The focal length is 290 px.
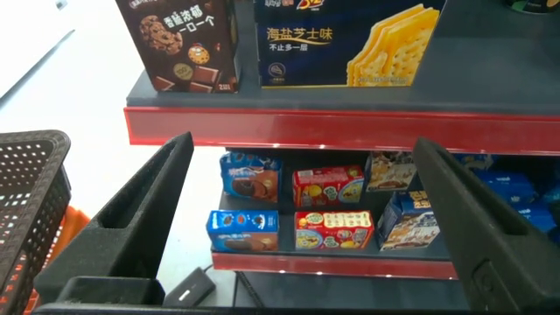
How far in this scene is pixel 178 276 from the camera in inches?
39.78

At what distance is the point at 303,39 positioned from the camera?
26.1 cm

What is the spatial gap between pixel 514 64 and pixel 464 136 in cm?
12.2

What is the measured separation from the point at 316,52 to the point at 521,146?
229mm

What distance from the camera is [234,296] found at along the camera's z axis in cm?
91.8

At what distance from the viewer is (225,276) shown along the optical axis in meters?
0.968

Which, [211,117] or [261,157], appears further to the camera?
[261,157]

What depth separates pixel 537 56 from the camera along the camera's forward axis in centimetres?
33.0

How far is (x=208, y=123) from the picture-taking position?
296 millimetres

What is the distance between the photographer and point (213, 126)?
0.978 ft

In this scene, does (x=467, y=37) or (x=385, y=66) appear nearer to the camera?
(x=385, y=66)

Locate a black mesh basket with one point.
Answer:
(31, 201)

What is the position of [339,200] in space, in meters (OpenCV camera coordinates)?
(0.134, 0.087, 0.635)

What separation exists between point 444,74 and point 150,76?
308mm

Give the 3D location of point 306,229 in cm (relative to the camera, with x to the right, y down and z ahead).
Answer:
(5.1, 12.7, 53.4)

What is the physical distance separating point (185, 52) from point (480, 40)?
0.352 meters

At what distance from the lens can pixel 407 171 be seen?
0.618m
